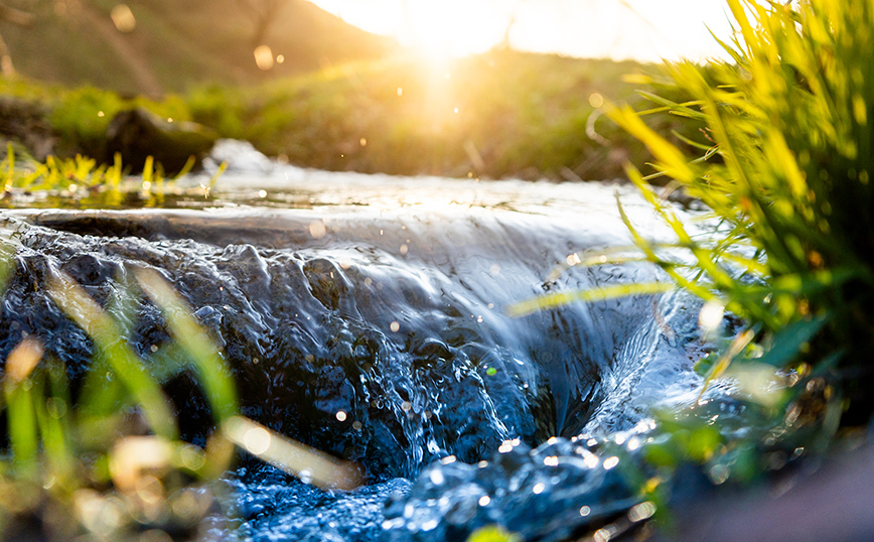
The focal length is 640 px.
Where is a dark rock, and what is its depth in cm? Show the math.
Pixel: (156, 140)
Edges: (107, 135), (211, 146)
Apparent span = sqrt((211 - 107)**2 + (146 - 135)**2) = 105 px
Real span ~ 25.0 cm
Depth = focal length * real span / apparent span = 640 * 25.0 / 105 = 152.4 cm
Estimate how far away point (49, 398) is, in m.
0.491
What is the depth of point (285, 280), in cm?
57.1
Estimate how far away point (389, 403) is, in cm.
52.6
